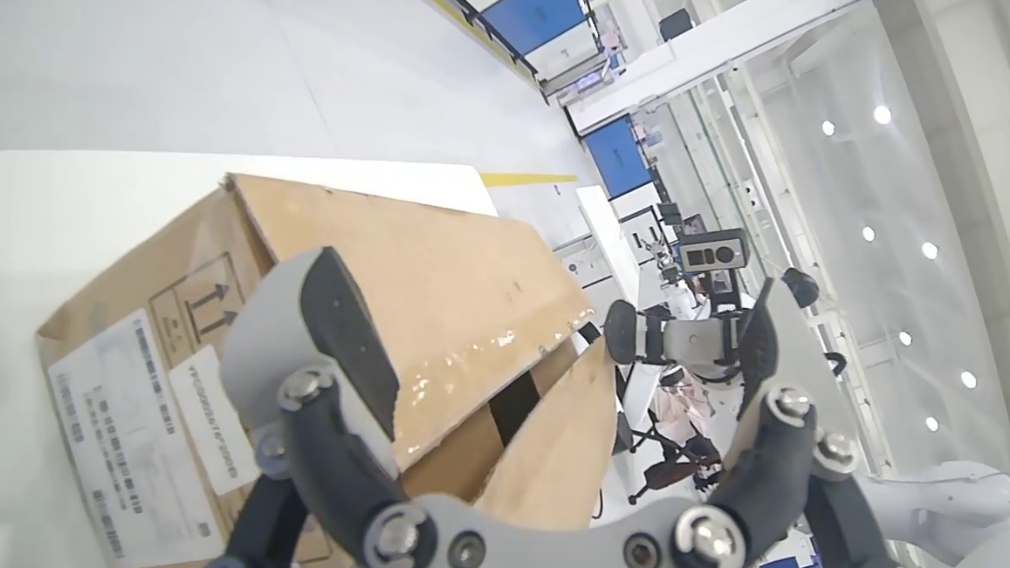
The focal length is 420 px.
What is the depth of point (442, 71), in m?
2.732
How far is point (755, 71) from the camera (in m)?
6.191
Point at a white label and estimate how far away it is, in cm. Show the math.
Location: (223, 446)
Endpoints: (189, 359), (238, 487)
Size in pixels = sqrt((238 - 189)**2 + (487 - 359)**2) = 137 px
Physical size ~ 5.2 cm
Distance from the camera = focal length * physical size / size in pixels = 420 * 5.2 / 137 = 15.9 cm
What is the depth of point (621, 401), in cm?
221.5
